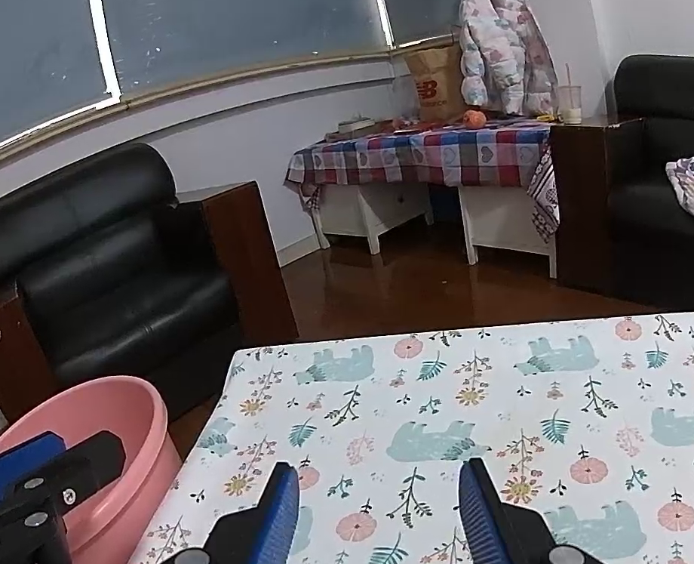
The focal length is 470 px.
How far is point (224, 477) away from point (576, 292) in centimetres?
137.3

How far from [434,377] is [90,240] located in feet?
4.783

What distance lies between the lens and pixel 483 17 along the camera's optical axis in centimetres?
152.1

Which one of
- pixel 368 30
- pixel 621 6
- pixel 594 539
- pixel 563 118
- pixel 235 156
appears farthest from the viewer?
pixel 368 30

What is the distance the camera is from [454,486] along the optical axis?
24.5 centimetres

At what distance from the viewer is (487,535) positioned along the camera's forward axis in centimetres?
8.1

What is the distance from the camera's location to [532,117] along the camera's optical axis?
5.709ft

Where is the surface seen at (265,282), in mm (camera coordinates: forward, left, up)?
(1351, 239, 1)

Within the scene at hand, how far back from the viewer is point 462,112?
1786 millimetres

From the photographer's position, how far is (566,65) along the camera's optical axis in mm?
1629

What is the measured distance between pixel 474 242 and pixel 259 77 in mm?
1221

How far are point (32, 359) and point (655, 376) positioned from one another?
1.178 m

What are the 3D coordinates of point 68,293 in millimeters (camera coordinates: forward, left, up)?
(1323, 909, -2)

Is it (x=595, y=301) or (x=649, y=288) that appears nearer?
(x=649, y=288)

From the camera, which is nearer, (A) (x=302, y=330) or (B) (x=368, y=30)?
(A) (x=302, y=330)

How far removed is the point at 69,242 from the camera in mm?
1392

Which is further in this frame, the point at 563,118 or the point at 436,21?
the point at 436,21

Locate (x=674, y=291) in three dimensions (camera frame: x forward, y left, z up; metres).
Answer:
(1.079, -0.916, 0.008)

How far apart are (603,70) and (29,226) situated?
2.190 meters

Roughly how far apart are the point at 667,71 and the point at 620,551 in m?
1.779

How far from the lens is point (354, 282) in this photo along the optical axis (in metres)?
1.887

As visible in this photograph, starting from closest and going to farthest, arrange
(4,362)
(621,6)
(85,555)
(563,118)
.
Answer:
1. (85,555)
2. (4,362)
3. (563,118)
4. (621,6)

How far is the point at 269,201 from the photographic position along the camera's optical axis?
2174 millimetres
